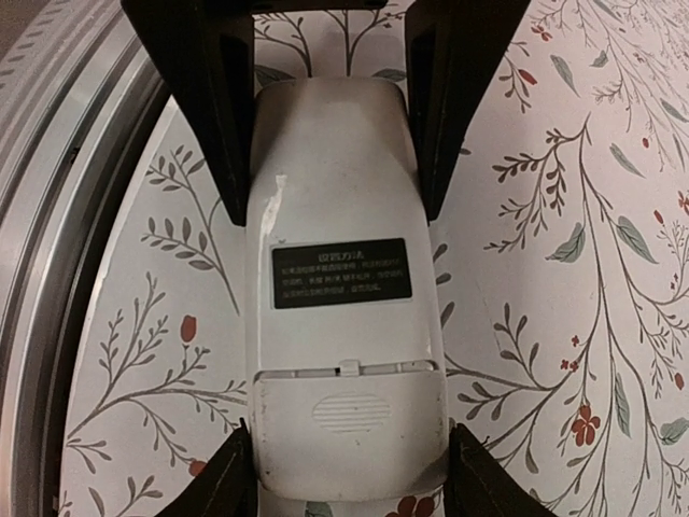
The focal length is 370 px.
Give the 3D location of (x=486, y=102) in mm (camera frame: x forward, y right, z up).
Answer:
(148, 63, 69)

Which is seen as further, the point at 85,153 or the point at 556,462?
the point at 85,153

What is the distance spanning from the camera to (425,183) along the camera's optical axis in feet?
0.35

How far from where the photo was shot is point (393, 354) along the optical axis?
0.300ft

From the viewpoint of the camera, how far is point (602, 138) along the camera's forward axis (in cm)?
15.2

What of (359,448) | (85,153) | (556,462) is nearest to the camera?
(359,448)

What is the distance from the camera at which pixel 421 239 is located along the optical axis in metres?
0.10

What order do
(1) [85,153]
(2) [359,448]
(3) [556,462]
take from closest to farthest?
(2) [359,448]
(3) [556,462]
(1) [85,153]

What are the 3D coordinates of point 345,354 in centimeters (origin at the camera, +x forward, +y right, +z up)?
(9.1, 0.0, -2.5)

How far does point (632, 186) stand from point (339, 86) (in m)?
0.15

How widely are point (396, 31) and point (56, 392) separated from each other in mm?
217

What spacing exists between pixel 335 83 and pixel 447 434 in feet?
0.38

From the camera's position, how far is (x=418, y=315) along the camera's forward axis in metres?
0.10

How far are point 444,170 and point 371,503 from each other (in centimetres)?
10.4

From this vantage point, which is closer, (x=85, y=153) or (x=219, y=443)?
(x=219, y=443)

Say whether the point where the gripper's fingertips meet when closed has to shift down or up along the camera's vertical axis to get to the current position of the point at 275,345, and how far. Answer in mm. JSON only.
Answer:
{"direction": "up", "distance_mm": 29}

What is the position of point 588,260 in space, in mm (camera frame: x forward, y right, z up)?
(129, 100, -2)

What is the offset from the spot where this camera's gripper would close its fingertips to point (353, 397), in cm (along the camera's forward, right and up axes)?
(-0.7, 0.0, 1.7)

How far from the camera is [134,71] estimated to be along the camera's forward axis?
5.47 inches

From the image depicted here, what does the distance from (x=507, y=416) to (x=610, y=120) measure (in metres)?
0.17

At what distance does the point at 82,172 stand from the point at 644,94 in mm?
322

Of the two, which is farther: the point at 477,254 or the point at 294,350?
the point at 477,254

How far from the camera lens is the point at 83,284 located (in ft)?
0.37

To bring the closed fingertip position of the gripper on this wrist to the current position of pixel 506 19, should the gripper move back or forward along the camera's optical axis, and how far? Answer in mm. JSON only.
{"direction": "back", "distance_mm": 25}

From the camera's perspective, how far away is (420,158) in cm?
11.4

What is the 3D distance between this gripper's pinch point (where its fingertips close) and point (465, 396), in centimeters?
4.2

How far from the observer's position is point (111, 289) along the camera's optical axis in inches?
4.33
